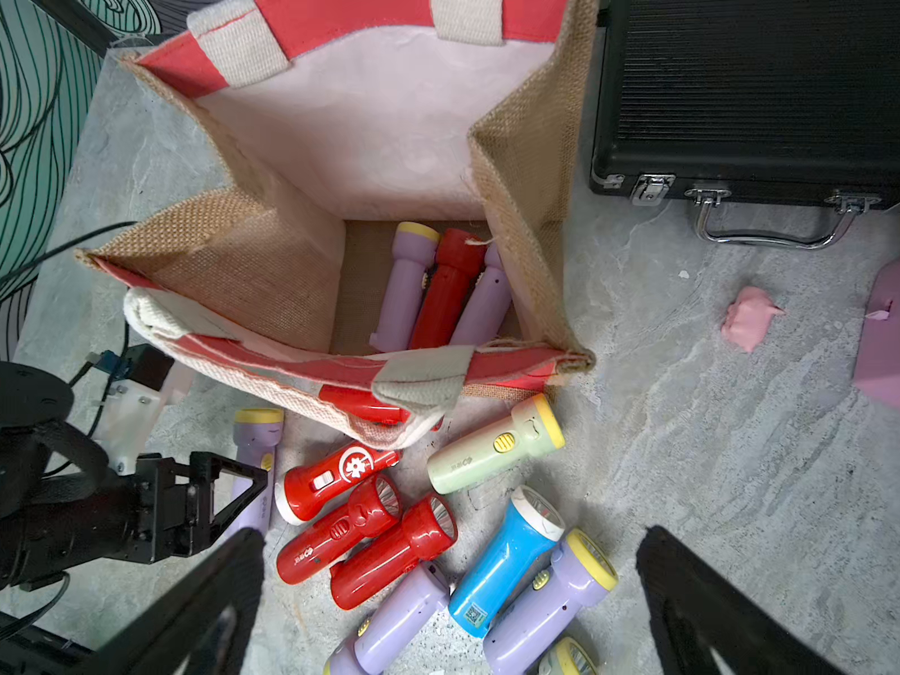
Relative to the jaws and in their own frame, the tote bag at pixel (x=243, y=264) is 132 millimetres to the left, 15 millimetres up and 178 millimetres forward.
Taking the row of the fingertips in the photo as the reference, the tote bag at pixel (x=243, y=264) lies above it.
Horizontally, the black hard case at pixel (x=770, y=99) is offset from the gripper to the right.
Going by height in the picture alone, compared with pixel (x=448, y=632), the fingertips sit higher.
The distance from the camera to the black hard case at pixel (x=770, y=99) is 306 millimetres.
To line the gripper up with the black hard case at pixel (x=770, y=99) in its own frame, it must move 109 millimetres up.
